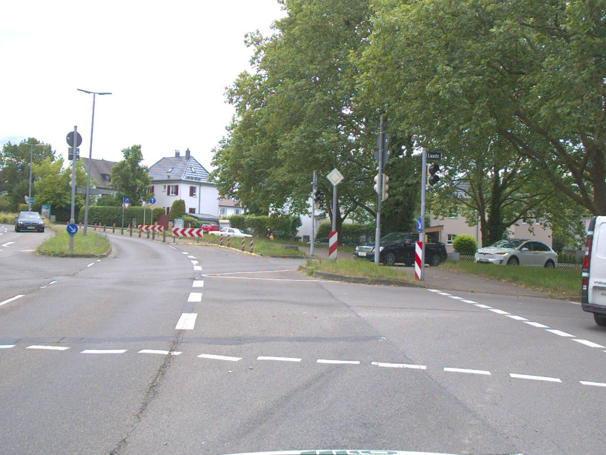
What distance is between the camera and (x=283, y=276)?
1743 cm

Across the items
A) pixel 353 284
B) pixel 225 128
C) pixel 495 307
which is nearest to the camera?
pixel 495 307

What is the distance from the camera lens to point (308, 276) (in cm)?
1744

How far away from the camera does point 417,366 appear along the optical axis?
6.70m

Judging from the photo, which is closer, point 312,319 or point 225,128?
point 312,319

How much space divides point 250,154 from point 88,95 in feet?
33.9

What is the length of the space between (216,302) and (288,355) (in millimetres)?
4956

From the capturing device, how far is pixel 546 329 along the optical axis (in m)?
9.77

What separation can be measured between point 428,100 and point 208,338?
13560mm

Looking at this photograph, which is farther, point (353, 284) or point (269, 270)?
point (269, 270)

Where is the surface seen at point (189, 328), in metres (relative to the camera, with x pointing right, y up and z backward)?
(-1.64, -1.38, -8.85)

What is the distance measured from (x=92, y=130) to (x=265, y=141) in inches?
450

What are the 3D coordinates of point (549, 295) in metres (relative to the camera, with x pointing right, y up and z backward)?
(6.36, -1.67, -15.63)

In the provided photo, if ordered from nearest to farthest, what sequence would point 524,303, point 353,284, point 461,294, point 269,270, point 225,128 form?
1. point 524,303
2. point 461,294
3. point 353,284
4. point 269,270
5. point 225,128

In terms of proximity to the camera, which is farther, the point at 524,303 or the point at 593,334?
the point at 524,303

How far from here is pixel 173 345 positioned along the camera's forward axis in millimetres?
7593

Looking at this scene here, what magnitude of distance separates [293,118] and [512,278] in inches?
873

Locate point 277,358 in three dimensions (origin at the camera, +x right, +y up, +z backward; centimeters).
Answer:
(-29, -142, -697)

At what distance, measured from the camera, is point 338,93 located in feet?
110

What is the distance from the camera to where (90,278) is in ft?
52.5

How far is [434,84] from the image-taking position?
17.8 m

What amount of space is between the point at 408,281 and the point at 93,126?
83.5 ft

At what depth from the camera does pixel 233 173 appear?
1786 inches
